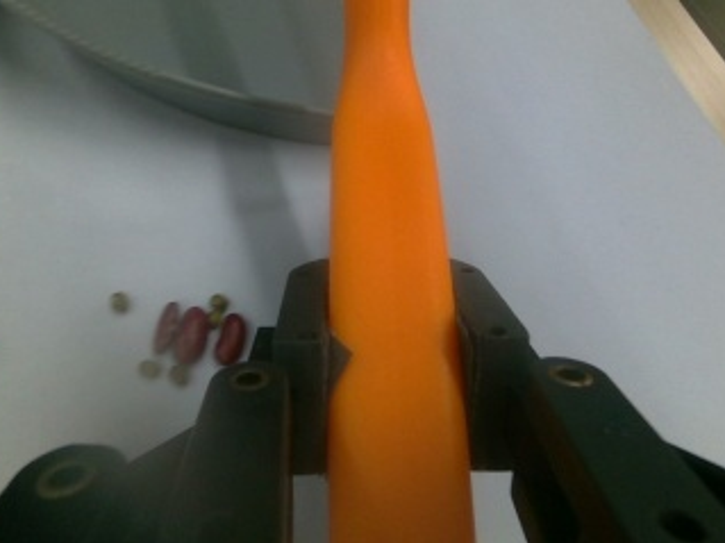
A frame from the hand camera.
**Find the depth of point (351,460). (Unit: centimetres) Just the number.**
7.3

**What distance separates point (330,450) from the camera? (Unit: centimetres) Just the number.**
7.6

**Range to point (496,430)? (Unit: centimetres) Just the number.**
7.8

